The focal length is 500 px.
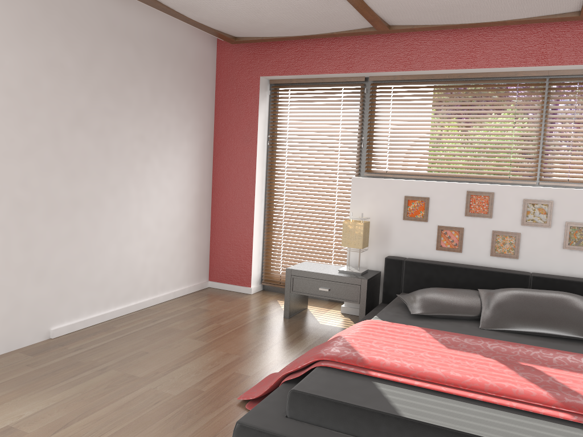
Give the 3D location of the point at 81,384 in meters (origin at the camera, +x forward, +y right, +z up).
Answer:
(2.78, -1.16, -0.92)

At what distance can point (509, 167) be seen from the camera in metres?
4.09

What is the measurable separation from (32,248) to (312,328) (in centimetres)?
209

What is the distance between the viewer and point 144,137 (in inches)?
163

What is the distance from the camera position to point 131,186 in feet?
13.3

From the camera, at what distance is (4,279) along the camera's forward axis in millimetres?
3128

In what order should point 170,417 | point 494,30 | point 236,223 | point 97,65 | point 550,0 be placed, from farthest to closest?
point 236,223
point 494,30
point 97,65
point 550,0
point 170,417

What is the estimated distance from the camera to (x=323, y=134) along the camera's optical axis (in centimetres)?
474

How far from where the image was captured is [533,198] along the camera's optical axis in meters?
3.77

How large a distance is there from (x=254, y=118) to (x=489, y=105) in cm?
210

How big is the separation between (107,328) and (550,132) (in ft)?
12.2

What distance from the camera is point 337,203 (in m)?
4.72

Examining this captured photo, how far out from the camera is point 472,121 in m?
4.17

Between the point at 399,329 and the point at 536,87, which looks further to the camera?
the point at 536,87

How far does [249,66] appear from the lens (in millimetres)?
4820

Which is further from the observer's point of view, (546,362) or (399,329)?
(399,329)

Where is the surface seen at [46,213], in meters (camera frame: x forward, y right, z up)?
(3.36, -1.63, 0.04)

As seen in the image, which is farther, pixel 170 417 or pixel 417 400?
pixel 170 417

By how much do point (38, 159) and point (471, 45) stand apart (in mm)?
3283

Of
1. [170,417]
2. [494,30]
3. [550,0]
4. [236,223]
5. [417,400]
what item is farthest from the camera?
[236,223]

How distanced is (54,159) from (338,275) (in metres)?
2.22

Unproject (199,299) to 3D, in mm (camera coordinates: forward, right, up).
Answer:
(4692, -855, -749)

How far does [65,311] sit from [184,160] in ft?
5.66
